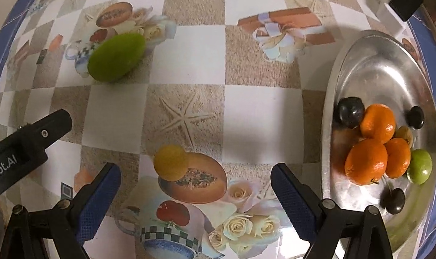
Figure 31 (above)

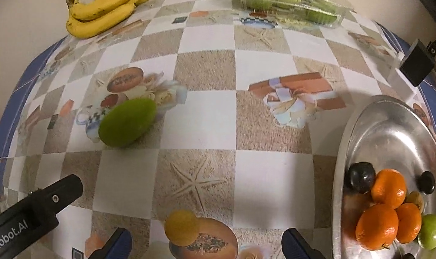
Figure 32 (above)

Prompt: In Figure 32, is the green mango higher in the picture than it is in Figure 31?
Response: no

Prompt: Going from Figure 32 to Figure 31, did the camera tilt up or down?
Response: down

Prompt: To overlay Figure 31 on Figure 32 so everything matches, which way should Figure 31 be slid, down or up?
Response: down

